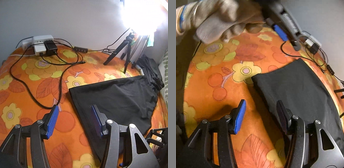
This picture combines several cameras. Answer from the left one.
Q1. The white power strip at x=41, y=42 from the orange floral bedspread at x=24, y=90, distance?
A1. 0.213 m

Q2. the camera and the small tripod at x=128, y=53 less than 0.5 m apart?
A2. yep

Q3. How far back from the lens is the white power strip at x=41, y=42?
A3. 0.264 m

